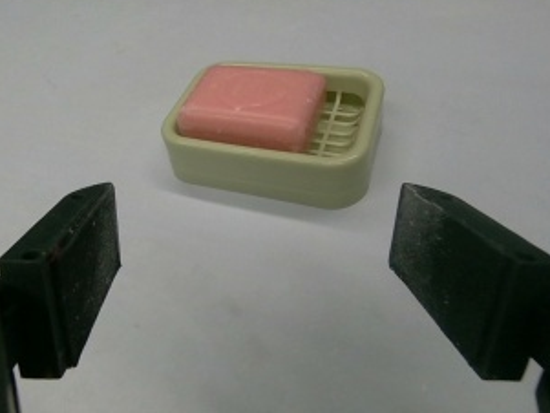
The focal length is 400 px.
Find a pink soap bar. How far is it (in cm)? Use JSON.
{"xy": [251, 106], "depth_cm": 21.9}
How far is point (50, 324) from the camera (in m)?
0.068
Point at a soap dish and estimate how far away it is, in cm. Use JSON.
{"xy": [318, 178], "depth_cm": 20.5}
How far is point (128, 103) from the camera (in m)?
0.324
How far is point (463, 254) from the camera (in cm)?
7.7
